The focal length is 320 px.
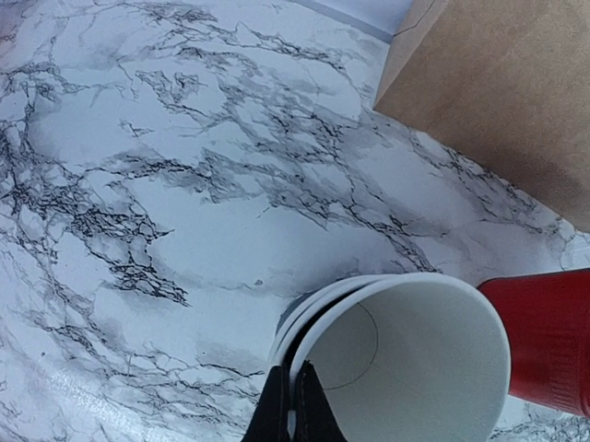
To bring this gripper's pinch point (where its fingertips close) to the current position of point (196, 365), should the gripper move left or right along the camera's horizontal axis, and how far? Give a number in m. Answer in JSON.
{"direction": "left", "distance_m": 0.069}

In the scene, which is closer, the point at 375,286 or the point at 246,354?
the point at 375,286

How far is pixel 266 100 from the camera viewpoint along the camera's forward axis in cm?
26.7

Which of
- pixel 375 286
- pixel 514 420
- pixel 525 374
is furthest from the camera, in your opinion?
pixel 514 420

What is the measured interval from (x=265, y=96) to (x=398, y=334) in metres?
0.219

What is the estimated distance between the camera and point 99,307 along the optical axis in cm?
21.3

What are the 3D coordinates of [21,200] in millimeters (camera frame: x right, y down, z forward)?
(-245, -17, 222)

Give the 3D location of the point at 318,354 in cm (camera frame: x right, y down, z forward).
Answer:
(1.9, 8.3, 18.2)

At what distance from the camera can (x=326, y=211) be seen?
0.251m

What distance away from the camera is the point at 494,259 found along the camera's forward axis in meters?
0.259

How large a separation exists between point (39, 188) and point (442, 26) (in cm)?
34.6

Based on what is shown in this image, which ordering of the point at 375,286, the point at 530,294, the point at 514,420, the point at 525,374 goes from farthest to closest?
the point at 514,420 > the point at 530,294 > the point at 525,374 > the point at 375,286

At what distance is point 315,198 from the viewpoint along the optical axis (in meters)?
0.252

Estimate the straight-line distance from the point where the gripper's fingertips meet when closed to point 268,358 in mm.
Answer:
137

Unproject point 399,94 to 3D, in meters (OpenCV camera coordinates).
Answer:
(0.094, -0.104, 0.241)

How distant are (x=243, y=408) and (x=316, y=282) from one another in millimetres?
113

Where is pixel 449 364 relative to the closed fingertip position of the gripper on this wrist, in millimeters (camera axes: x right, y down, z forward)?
(74, 16, 30)

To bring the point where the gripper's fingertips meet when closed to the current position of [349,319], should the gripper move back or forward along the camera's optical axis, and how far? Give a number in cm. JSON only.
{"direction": "forward", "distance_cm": 9.1}

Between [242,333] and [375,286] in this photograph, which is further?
[242,333]

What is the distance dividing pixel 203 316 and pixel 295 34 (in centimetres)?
27.9

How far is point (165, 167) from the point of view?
0.244m

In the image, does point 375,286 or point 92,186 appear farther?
point 92,186

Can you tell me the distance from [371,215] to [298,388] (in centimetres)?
19.2

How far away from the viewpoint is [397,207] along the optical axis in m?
0.258

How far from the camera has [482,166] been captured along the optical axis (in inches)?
11.00

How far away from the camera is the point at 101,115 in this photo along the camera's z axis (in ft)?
0.814

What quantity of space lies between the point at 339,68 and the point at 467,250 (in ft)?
0.691
